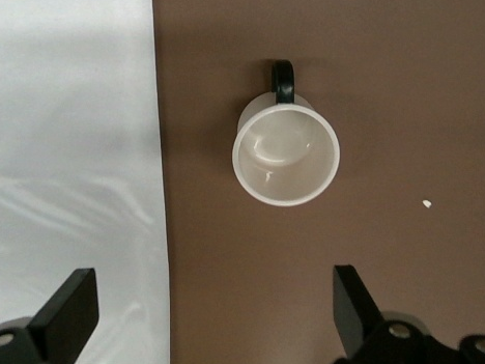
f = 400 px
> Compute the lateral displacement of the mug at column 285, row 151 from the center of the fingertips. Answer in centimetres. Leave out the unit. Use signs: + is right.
6.0
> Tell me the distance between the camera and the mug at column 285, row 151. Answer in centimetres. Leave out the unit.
44.4
